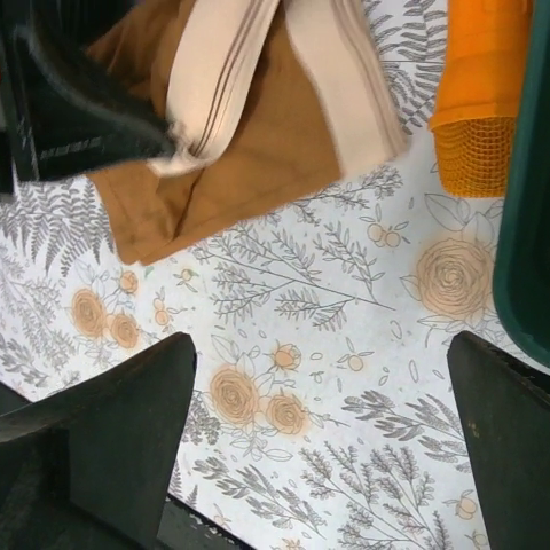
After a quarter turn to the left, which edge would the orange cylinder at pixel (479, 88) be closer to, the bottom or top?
top

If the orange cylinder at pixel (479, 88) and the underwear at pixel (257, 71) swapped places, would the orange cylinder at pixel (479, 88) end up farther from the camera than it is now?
yes

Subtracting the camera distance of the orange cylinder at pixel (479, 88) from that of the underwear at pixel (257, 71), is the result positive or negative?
positive

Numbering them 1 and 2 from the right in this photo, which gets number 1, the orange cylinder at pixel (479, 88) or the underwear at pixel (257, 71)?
the orange cylinder

